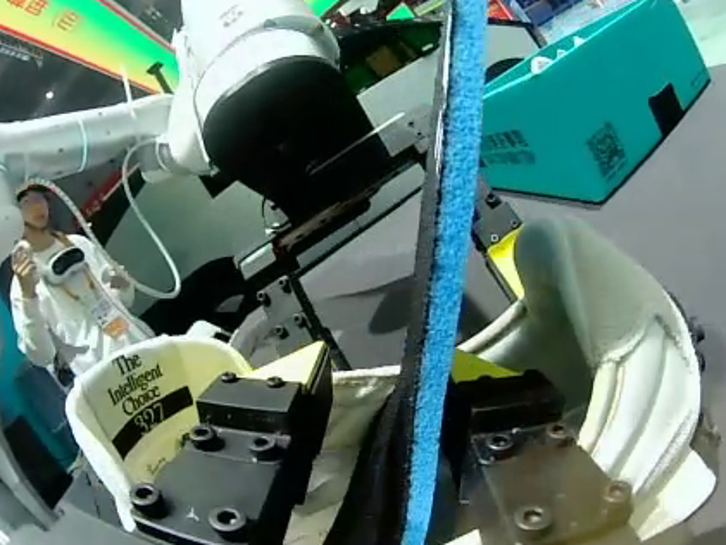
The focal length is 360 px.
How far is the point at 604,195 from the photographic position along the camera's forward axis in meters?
0.29

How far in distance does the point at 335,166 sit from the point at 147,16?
7.02 metres

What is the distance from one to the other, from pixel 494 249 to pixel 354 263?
58.2cm

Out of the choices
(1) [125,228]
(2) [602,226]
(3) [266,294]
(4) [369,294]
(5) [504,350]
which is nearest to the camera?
(5) [504,350]

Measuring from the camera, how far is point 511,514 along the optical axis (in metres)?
0.05

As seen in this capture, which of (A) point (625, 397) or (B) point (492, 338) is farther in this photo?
(B) point (492, 338)

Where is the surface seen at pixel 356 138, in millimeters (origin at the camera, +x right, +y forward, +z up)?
(-4, 166, 63)

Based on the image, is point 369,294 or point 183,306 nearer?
point 369,294

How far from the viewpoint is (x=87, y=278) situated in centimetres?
105.1

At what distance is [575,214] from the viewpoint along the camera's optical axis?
316mm

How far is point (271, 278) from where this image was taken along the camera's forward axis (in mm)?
186

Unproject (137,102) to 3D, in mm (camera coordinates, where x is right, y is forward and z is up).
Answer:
(-410, 509, 282)

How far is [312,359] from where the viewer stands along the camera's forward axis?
0.11m

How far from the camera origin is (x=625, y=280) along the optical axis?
0.258ft

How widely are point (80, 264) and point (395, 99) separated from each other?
218.7cm

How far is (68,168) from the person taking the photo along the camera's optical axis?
41.7 centimetres

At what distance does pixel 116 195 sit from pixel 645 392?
10.848ft
